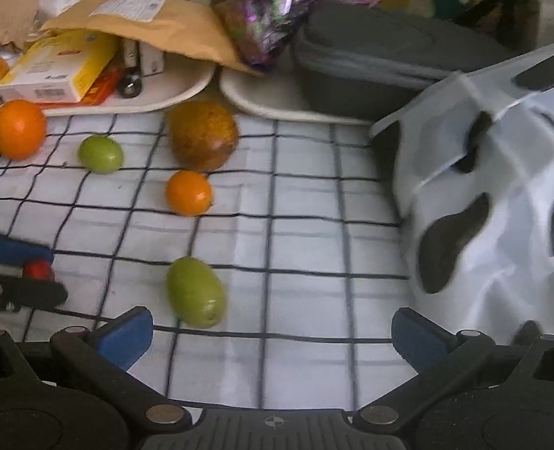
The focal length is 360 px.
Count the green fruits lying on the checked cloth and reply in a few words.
Two green fruits.

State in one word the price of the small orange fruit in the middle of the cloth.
Unknown

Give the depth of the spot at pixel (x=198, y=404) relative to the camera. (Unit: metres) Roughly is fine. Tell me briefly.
Maybe 0.16m.

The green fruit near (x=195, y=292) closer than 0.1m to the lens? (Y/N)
N

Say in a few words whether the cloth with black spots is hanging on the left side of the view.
No, on the right.

